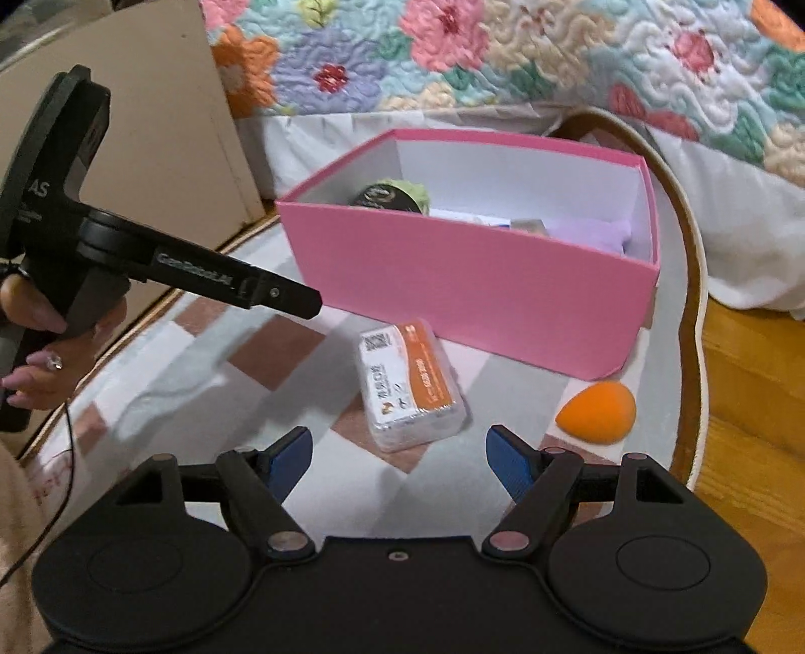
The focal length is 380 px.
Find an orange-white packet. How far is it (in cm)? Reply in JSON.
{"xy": [407, 383], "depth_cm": 23.7}
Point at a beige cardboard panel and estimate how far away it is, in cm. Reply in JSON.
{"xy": [151, 126], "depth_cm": 32.1}
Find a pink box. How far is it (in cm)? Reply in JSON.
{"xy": [467, 282], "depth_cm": 24.1}
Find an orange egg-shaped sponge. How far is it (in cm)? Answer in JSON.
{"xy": [596, 409], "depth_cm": 20.3}
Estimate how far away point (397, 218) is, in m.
0.230
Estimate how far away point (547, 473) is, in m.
0.078
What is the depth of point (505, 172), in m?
0.362
